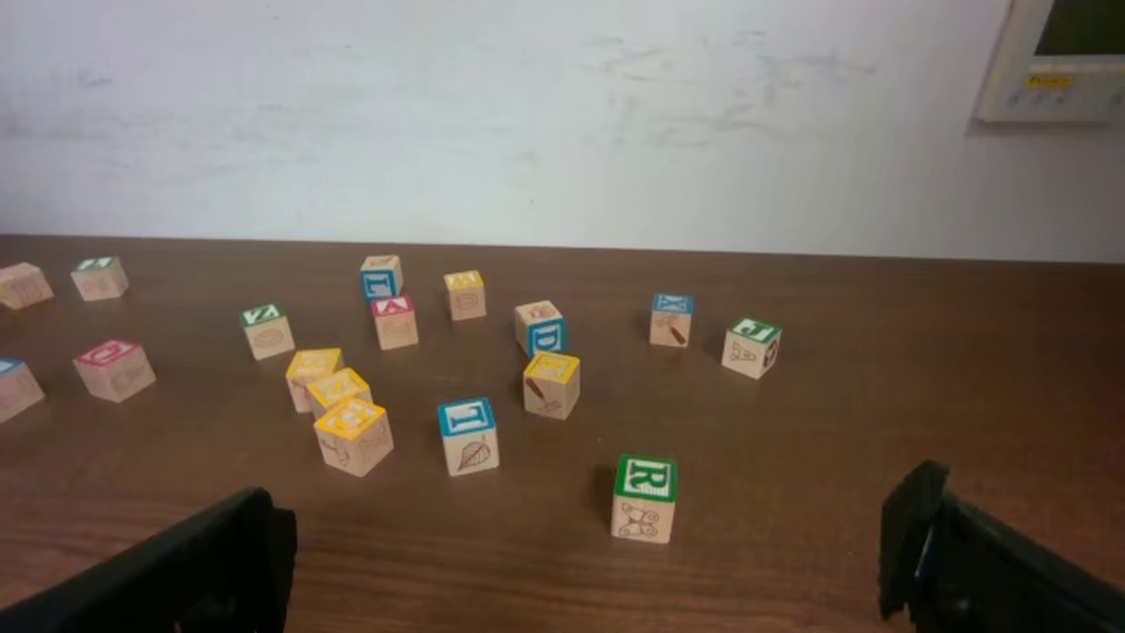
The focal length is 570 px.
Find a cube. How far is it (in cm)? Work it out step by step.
Position in the image: (466, 421)
Edges: (463, 402), (476, 471)
Size in the image = sqrt((476 - 463)^2 + (471 - 402)^2) = 70 px
Physical size ≈ 4.2 cm
Depth = focal length * physical size / size in the image = 570 * 4.2 / 70 = 34.2 cm
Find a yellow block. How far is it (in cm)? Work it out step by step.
Position in the image: (552, 368)
Edges: (529, 363), (574, 370)
Size in the image = sqrt((574 - 529)^2 + (370 - 363)^2) = 46 px
Physical size ≈ 3.1 cm
Depth = focal length * physical size / size in the image = 570 * 3.1 / 46 = 38.4 cm
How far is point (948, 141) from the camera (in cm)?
57.6
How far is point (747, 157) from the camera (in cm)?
58.8
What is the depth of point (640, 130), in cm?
57.9
